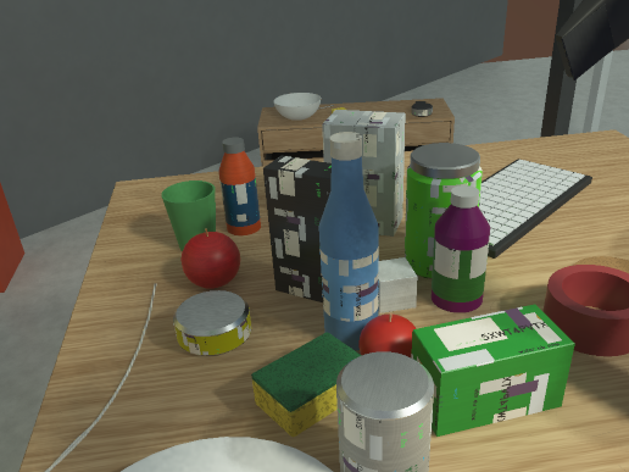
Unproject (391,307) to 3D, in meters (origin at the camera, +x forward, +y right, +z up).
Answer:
(0.722, 0.091, -0.085)

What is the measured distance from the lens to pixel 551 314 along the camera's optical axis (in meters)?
0.661

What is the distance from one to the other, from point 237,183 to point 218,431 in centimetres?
39.3

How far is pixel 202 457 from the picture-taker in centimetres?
52.2

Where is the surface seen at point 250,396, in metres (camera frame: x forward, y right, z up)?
(0.611, -0.064, -0.161)

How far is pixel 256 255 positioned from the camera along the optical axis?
0.857 meters

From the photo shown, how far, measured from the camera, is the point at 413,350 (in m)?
0.575

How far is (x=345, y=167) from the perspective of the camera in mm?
580

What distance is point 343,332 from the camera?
655 millimetres

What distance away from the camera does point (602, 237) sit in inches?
33.45

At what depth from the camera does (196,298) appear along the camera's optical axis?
709mm

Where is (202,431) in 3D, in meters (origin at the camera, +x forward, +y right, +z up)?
(0.574, -0.105, -0.184)

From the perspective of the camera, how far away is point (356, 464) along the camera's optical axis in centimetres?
46.9
